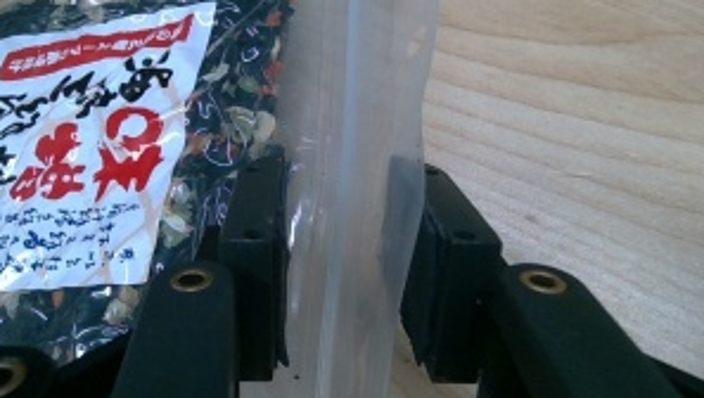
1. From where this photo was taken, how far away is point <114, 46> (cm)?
Depth: 15.6 centimeters.
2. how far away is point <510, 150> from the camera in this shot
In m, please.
The camera is 0.140 meters from point <510, 150>.
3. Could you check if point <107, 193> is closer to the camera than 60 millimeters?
no
